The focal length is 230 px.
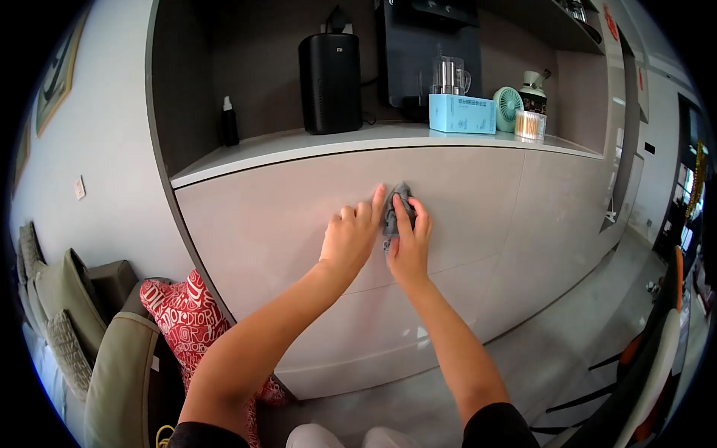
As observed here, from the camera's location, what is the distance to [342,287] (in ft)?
0.993

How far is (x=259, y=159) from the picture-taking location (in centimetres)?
28.7

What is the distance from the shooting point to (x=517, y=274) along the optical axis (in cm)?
73.6

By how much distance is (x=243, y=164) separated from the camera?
0.287 m

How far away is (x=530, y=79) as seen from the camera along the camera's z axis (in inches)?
19.36

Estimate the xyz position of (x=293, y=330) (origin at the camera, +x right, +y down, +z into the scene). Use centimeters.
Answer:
(-8.0, 12.9, 25.5)

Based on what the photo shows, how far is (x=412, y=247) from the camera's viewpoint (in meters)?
0.369

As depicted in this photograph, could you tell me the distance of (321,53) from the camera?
0.348 m

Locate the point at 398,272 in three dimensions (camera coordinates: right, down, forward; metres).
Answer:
(0.068, 0.083, 0.388)

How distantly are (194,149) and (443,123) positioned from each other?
0.574 metres

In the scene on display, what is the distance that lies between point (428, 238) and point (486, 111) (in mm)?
315

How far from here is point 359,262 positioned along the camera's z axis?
32.2 centimetres

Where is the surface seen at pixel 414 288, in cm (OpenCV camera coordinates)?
(9.4, 10.8, 37.3)

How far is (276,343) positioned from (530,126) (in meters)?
0.740

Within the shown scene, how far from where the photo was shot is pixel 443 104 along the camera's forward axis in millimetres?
394
